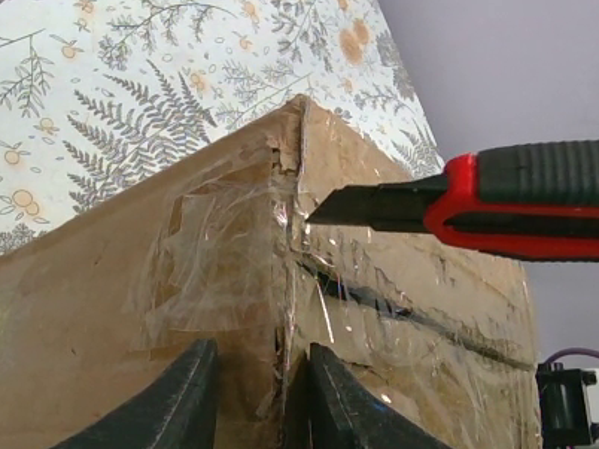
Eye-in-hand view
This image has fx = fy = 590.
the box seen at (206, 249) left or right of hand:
left
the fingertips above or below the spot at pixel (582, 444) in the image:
above
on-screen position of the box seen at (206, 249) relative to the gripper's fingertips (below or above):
above
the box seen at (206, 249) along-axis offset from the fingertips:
1in
